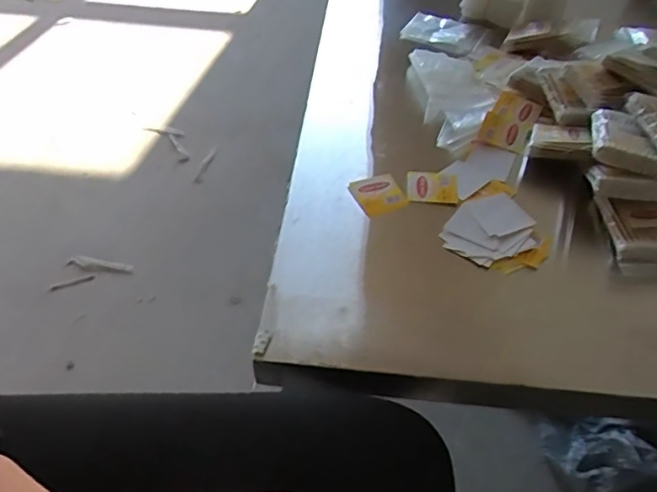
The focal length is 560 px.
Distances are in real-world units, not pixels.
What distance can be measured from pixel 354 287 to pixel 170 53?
1392mm

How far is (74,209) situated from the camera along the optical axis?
1.16 meters

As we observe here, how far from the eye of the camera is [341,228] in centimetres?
45.6

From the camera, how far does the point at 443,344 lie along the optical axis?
1.232ft

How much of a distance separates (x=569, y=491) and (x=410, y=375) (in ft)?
1.78

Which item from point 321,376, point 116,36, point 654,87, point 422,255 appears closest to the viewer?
point 321,376

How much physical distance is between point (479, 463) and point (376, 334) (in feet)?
1.61

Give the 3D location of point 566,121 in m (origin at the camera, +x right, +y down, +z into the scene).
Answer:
(0.225, -0.118, 0.527)

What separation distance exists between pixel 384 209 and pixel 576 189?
0.586ft

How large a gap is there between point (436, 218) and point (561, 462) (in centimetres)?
52.4

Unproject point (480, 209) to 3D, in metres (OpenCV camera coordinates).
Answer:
(0.127, -0.031, 0.464)

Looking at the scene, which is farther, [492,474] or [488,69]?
[492,474]

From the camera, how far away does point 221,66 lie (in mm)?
1593

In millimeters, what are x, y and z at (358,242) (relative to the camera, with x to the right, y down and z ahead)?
(24, -3, 445)

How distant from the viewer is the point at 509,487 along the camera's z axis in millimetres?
763

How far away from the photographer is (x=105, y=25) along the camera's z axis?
5.169 ft

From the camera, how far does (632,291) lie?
1.368 feet

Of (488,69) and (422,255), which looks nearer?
(422,255)

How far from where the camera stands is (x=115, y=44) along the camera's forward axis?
5.251 ft

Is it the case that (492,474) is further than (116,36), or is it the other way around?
(116,36)

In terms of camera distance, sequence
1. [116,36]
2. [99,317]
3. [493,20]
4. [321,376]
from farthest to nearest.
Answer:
[116,36] > [99,317] > [493,20] > [321,376]

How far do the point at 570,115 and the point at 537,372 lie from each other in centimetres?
27.9

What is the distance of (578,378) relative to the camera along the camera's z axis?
0.36 m
